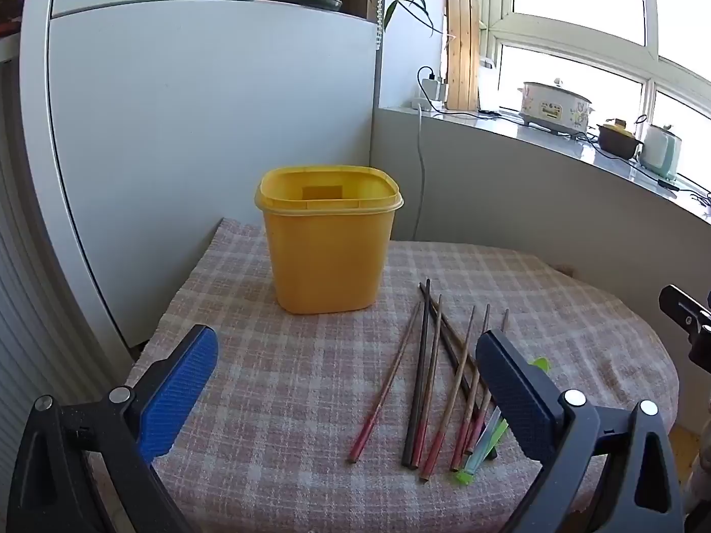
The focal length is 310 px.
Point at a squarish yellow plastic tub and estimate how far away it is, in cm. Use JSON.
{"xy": [327, 217], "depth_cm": 27.6}
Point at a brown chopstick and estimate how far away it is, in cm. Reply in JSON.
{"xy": [361, 441], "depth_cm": 21.1}
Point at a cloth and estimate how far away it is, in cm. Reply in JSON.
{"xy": [256, 469], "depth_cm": 18.5}
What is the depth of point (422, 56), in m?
0.701
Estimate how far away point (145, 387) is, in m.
0.068
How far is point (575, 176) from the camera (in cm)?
42.4
